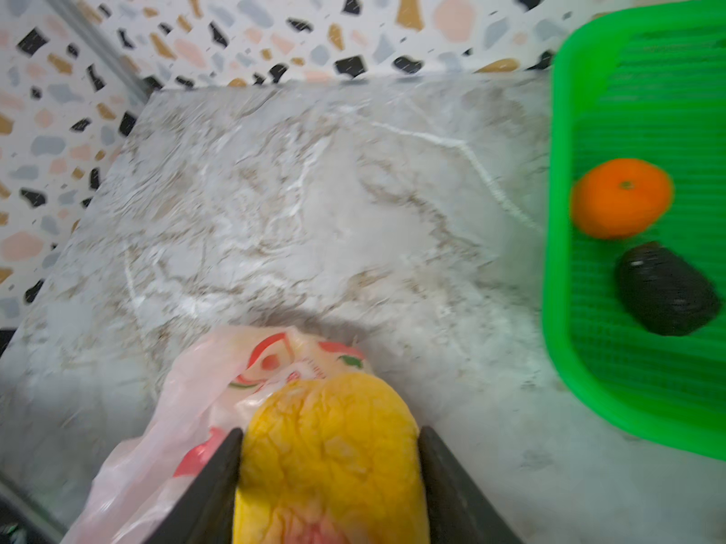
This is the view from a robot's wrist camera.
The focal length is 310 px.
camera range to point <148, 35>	555 mm
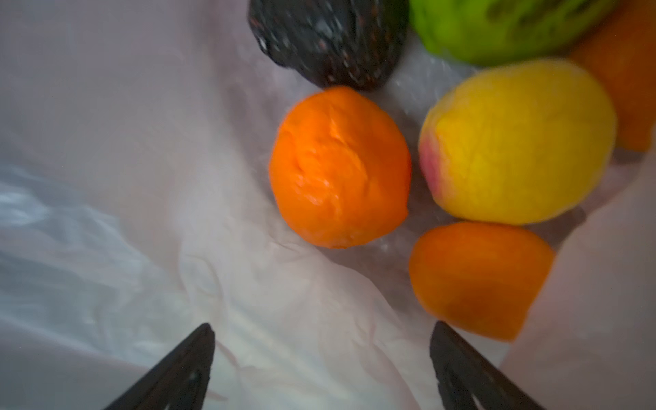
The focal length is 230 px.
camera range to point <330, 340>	174 mm
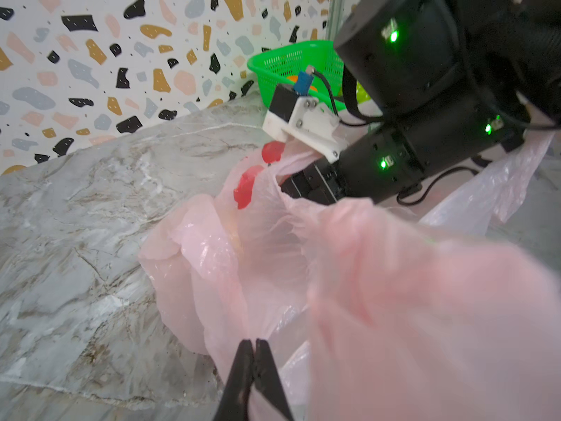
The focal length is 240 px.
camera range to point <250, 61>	567 mm
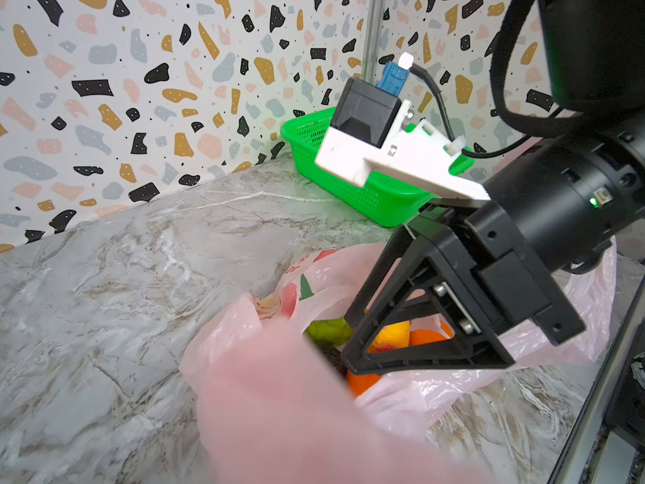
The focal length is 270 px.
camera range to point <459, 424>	298 mm
